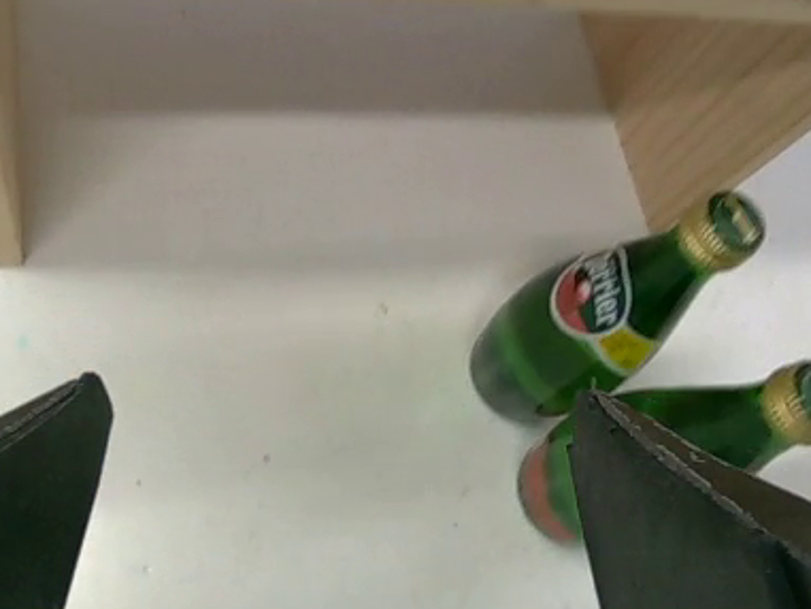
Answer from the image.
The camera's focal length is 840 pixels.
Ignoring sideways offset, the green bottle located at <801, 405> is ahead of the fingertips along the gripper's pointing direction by 7.2 centimetres.
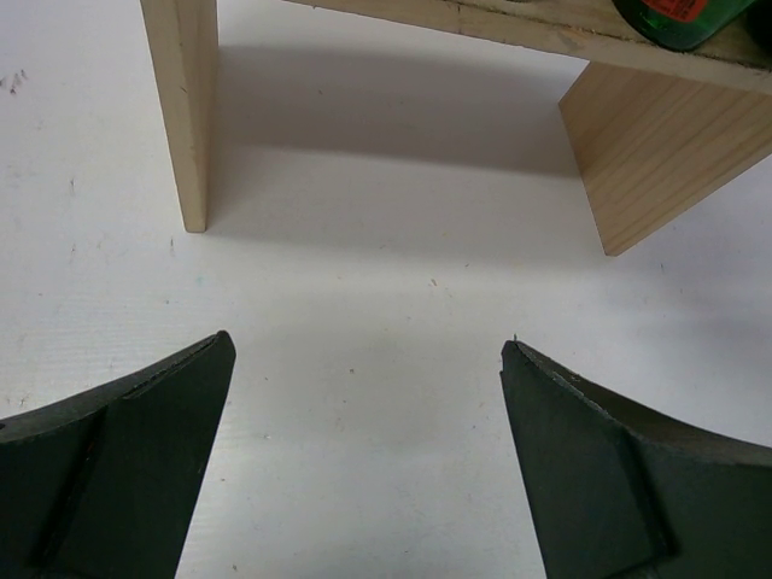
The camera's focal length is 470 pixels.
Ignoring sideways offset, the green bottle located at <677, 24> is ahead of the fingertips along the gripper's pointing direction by 16.6 centimetres.
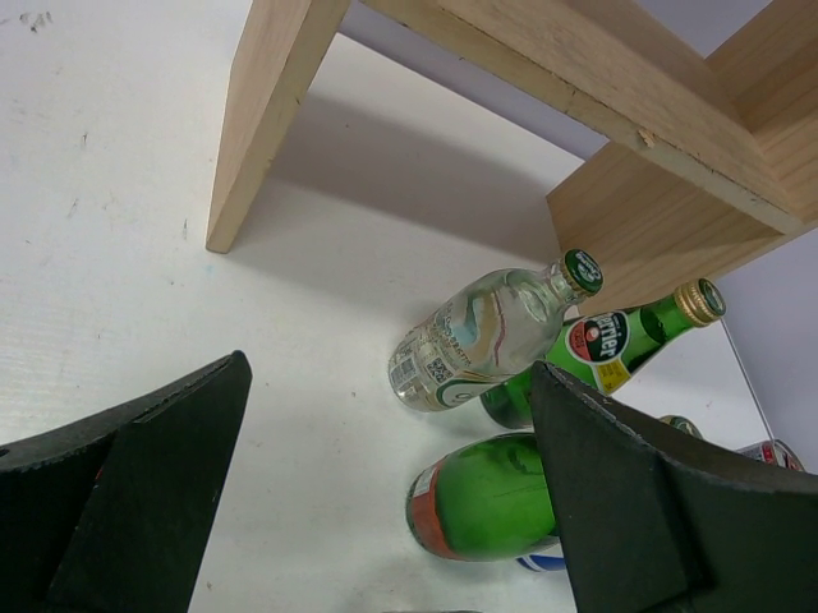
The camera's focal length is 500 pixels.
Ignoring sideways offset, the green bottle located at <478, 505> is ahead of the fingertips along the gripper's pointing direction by 1.0 centimetres.
